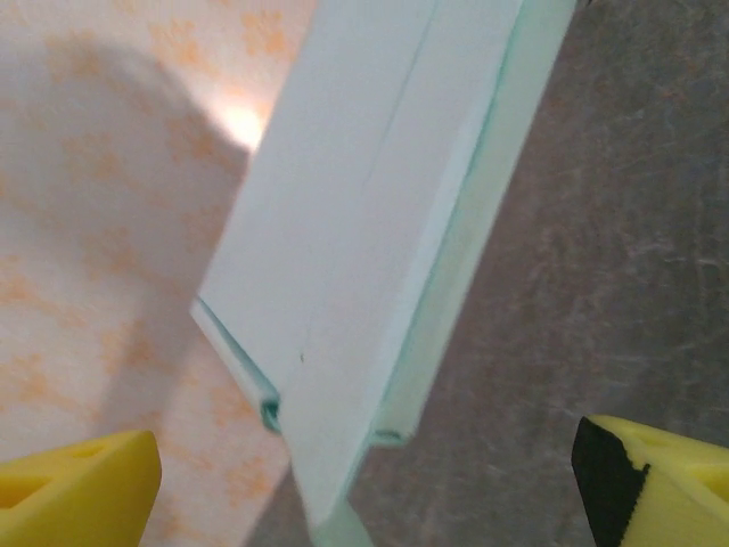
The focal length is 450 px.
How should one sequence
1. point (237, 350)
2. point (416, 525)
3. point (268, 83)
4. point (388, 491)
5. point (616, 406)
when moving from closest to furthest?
point (237, 350) → point (616, 406) → point (416, 525) → point (388, 491) → point (268, 83)

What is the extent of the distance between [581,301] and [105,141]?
44.6 centimetres

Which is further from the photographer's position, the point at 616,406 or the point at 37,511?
the point at 616,406

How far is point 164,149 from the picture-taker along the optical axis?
45.5cm

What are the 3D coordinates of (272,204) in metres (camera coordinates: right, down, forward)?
(-0.027, -0.022, 0.143)

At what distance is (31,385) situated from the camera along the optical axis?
1.379 feet

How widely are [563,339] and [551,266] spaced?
70 millimetres

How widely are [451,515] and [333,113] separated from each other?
0.277 meters

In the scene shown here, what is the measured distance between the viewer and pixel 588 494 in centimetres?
8.5

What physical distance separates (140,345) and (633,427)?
466 mm

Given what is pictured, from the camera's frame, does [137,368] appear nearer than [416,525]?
No

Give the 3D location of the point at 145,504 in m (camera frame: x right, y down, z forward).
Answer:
(-0.042, 0.045, 0.088)

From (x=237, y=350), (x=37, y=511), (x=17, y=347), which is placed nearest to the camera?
(x=37, y=511)

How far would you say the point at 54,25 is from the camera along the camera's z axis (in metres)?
0.413

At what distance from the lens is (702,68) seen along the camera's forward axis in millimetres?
336

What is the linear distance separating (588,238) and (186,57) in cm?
42.1

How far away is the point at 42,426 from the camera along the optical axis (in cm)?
42.5

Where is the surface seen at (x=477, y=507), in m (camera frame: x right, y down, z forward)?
(0.076, 0.149, 0.284)

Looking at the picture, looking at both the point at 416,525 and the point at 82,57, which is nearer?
the point at 416,525

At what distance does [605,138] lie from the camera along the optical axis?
382mm

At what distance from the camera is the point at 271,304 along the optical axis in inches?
4.70

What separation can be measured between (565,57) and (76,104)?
1.726 ft

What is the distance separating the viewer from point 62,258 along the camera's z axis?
16.74 inches
